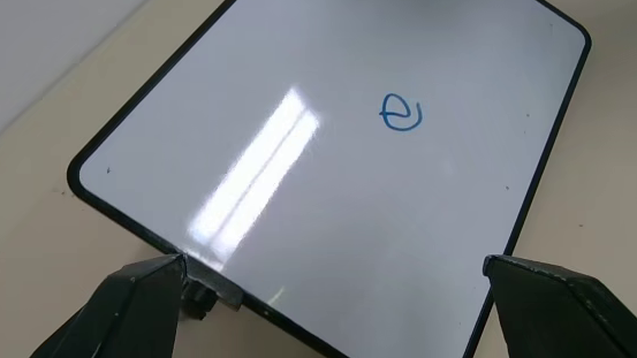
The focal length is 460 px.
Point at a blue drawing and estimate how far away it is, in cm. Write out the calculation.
Position in the image: (386, 113)
Endpoints: (383, 107), (420, 122)
Span in the image = √((420 - 383)² + (122 - 107)²) = 40 px
Actual span ≈ 2.1 cm
Depth = focal length · actual span / span in the image = 460 · 2.1 / 40 = 24.1 cm
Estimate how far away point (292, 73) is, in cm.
21.7
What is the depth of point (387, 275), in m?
0.197
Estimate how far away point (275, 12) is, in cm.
22.5
